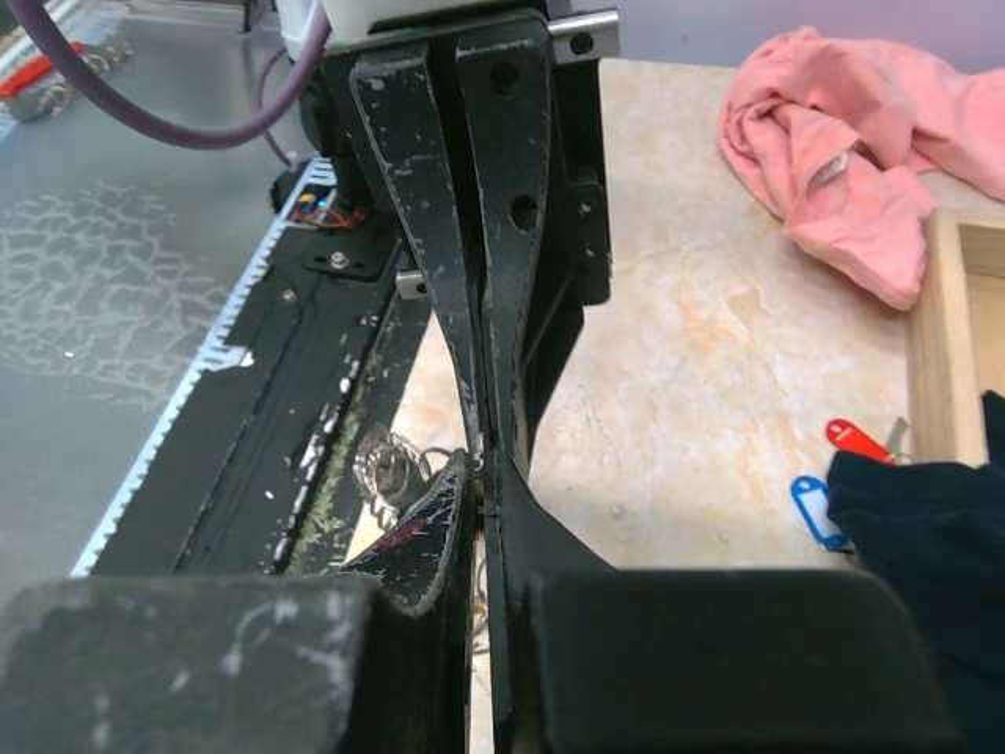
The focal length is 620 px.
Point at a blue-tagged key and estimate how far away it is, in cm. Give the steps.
Location: (811, 495)
Opposite edges: (803, 476), (834, 551)
Apparent size = sqrt((834 - 803)^2 + (551 - 476)^2) = 81 px
Actual size ≈ 4.9 cm
Distance = focal length * actual size / apparent size = 620 * 4.9 / 81 = 37.5 cm
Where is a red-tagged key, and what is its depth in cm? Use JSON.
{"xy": [845, 435], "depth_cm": 41.4}
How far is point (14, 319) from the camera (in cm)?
49.9
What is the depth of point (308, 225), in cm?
54.5
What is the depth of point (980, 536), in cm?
28.6
